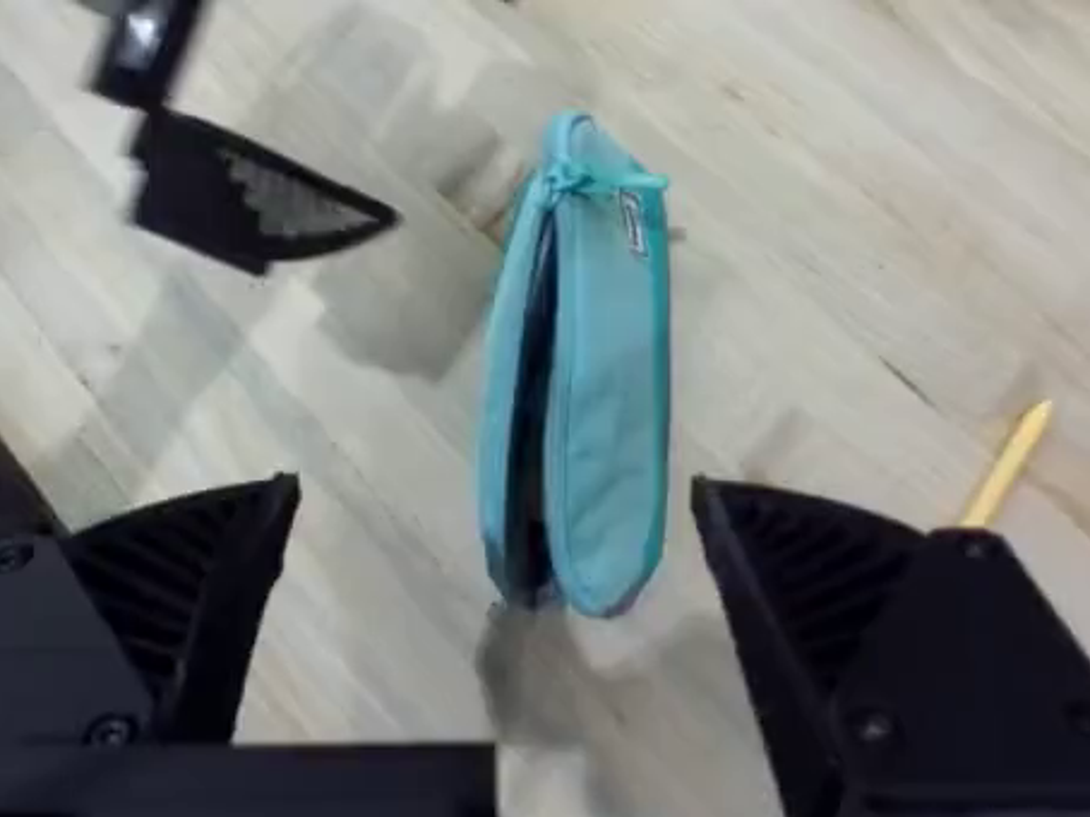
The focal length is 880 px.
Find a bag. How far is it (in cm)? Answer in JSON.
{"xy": [575, 428], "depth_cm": 36.8}
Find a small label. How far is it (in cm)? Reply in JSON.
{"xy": [627, 195], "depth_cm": 41.9}
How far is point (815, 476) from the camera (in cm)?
42.3
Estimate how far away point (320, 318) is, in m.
0.497
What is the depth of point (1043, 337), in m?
0.412
